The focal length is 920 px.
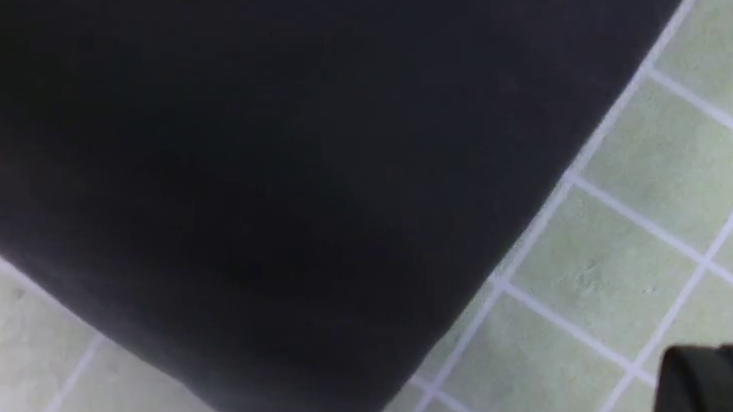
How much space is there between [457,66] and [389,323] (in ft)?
0.26

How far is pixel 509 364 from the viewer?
280mm

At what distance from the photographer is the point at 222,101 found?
0.27 m

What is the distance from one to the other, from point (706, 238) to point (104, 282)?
18.0 centimetres

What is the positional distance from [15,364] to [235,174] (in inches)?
3.51

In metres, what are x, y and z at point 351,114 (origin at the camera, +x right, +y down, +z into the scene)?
(-0.004, -0.027, 0.268)

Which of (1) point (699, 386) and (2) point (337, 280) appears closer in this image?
(1) point (699, 386)

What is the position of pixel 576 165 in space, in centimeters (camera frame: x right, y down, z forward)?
(6.3, -1.2, 27.5)

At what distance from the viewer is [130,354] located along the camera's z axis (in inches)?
11.08

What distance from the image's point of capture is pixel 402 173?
269 millimetres

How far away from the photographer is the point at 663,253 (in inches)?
10.85

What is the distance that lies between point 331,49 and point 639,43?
3.52 inches

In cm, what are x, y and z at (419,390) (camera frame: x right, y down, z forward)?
(1.6, 5.6, 28.2)

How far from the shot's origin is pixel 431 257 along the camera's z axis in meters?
0.27

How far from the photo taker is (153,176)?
10.68 inches

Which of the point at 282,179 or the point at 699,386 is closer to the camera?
the point at 699,386

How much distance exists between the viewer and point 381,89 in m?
0.27

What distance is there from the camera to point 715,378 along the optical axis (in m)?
0.10

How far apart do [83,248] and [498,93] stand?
0.429ft

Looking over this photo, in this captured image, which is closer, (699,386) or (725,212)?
(699,386)

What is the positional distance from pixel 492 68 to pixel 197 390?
0.430 ft
